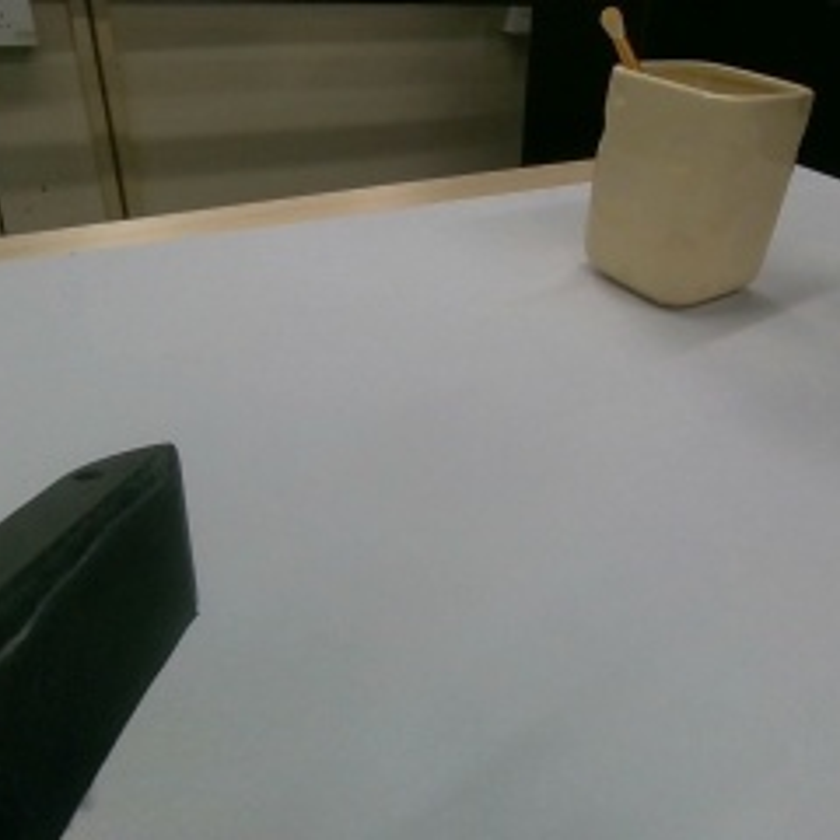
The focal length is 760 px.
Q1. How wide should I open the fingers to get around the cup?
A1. 3.8 in

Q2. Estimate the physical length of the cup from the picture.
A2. 5.6 in

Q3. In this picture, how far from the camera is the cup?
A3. 13.8 in

